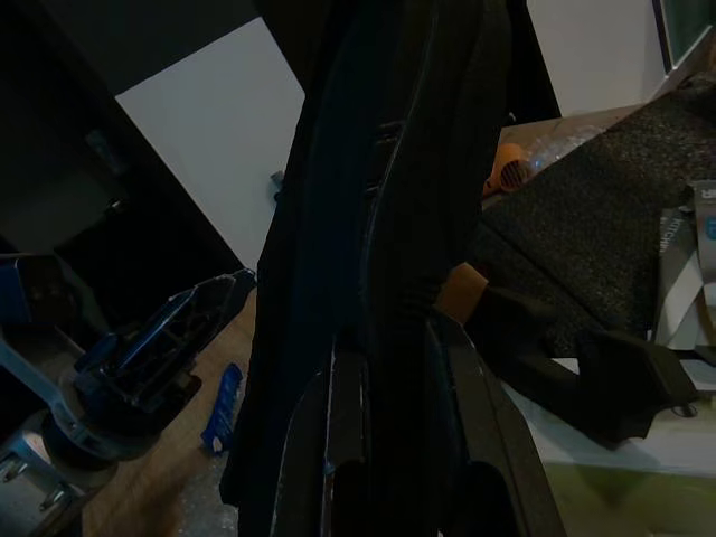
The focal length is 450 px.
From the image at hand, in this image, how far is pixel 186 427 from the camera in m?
0.440

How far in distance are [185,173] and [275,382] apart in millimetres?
855

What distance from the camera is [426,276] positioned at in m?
0.097

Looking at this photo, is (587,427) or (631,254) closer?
(587,427)

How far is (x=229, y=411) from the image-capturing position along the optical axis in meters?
0.429

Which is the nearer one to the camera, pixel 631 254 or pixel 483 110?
pixel 483 110

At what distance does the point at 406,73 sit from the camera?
9.9 centimetres

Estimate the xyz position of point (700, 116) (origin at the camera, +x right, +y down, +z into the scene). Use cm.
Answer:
(19.4, -8.2, 25.5)

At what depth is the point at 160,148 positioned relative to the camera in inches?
34.66

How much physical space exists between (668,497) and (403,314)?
147 millimetres

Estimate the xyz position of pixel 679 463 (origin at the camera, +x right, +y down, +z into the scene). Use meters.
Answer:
(0.118, 0.074, 0.166)

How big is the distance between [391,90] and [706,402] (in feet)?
0.606

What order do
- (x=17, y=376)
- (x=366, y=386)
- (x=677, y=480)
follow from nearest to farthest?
(x=366, y=386)
(x=677, y=480)
(x=17, y=376)

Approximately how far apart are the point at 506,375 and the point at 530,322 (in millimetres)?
30

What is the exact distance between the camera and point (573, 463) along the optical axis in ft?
0.591

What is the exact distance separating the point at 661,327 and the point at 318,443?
190 millimetres

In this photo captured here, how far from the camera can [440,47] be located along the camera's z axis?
9.8 cm

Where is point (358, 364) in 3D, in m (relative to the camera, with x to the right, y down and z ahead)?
(0.000, 0.019, 0.085)

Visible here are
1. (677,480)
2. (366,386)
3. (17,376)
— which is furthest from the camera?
(17,376)

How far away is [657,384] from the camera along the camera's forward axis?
151mm

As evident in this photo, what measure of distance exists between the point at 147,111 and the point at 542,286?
846 mm

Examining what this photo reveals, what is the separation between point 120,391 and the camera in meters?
0.238

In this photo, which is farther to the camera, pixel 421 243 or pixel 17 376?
pixel 17 376
